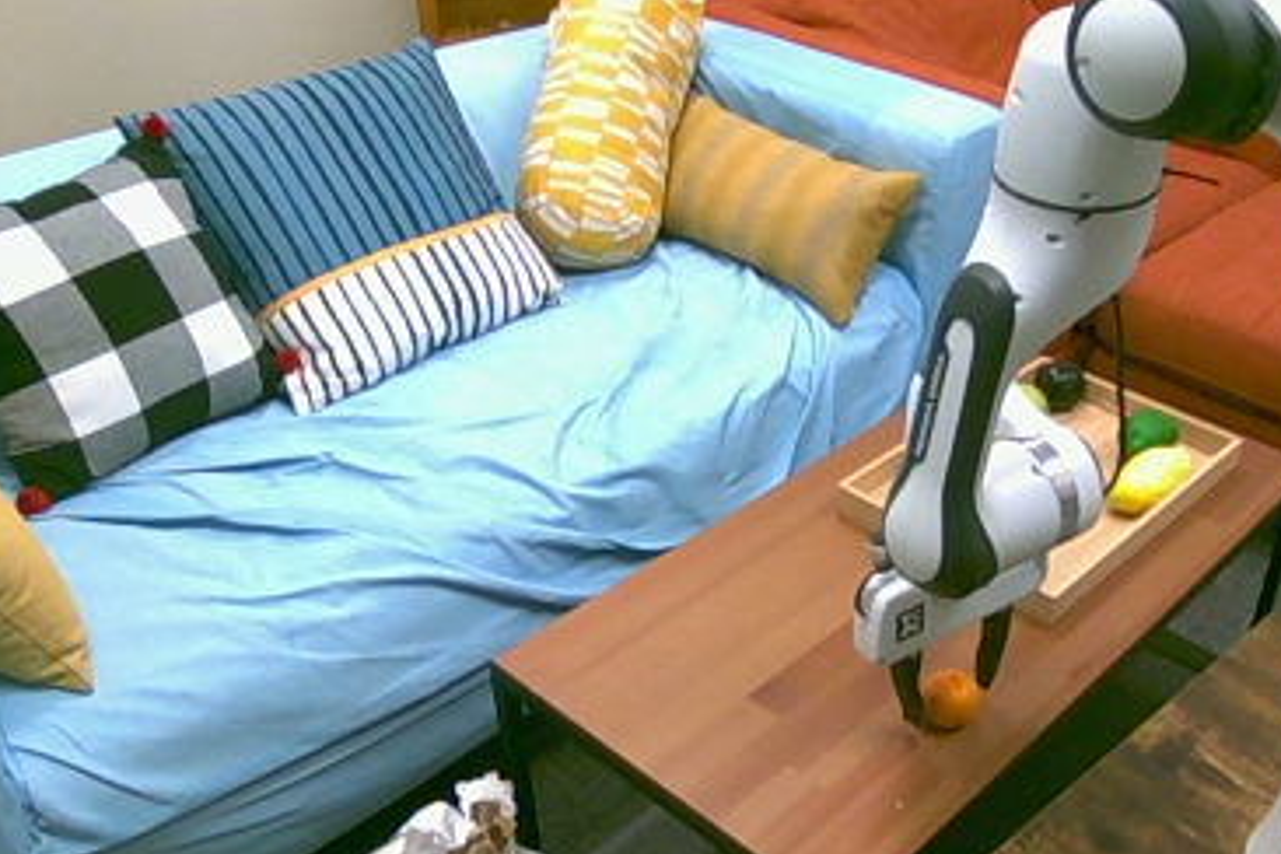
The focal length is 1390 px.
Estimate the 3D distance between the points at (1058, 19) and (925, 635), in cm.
52.7
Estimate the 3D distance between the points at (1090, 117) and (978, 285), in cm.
12.9
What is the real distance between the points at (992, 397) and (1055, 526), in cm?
14.0
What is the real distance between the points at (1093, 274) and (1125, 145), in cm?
8.7
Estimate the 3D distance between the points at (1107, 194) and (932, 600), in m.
0.41
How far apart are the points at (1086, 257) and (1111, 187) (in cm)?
4.8
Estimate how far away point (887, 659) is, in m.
1.17
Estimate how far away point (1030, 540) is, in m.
1.01
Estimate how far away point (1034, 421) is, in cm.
106.3
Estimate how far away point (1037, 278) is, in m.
0.91
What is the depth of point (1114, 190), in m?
0.88
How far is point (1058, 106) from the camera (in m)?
0.87
